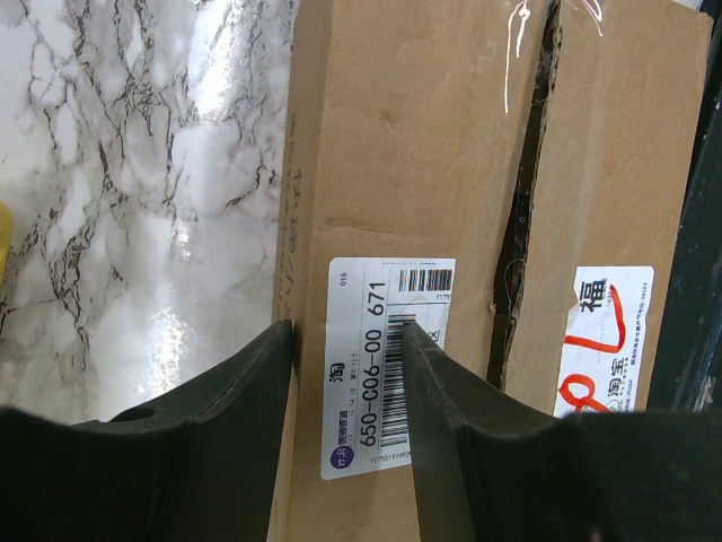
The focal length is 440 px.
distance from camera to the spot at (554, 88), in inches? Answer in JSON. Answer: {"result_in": 5.6}
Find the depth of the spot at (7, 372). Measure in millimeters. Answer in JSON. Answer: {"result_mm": 197}
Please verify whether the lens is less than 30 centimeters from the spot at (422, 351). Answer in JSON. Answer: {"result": true}
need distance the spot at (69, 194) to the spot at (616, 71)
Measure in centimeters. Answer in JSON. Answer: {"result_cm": 22.4}
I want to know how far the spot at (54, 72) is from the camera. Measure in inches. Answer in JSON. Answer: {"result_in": 7.3}
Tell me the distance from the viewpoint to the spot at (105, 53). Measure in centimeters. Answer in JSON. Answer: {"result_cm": 18.9}
